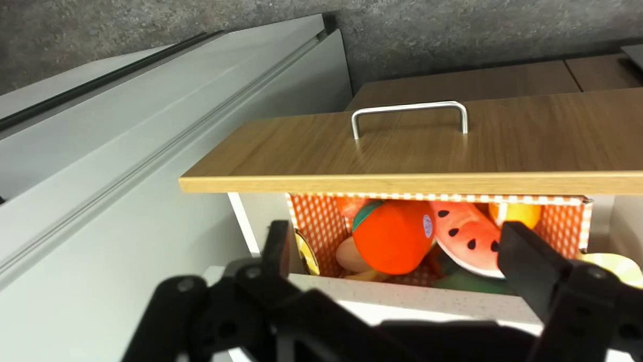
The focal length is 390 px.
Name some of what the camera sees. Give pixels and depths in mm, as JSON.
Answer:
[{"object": "watermelon", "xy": [463, 239], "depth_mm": 360}, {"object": "round orange plush toy", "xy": [395, 239], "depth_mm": 362}, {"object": "tall white panel", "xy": [188, 204], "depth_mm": 520}]

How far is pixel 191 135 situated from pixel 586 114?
447 millimetres

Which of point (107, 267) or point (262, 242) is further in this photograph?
point (262, 242)

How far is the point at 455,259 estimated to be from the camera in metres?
0.36

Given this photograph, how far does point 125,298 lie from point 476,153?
392 millimetres

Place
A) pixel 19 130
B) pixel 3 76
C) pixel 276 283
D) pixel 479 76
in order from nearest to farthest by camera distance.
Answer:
pixel 276 283
pixel 19 130
pixel 479 76
pixel 3 76

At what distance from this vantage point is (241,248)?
634 mm

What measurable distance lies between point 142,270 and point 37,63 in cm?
161.2

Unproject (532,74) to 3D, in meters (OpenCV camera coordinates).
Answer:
(0.440, -0.222, 0.817)

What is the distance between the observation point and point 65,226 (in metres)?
0.37

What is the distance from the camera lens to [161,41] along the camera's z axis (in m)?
1.34

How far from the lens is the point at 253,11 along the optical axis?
3.832ft

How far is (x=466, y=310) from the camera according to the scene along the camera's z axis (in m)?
0.32

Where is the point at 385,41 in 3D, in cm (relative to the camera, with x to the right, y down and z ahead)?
(17.6, -38.6, 107.7)

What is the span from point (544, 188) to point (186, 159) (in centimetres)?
41.8

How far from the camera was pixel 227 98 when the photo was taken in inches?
23.86

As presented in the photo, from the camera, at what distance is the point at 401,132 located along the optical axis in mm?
373

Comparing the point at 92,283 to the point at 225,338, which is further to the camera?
the point at 92,283
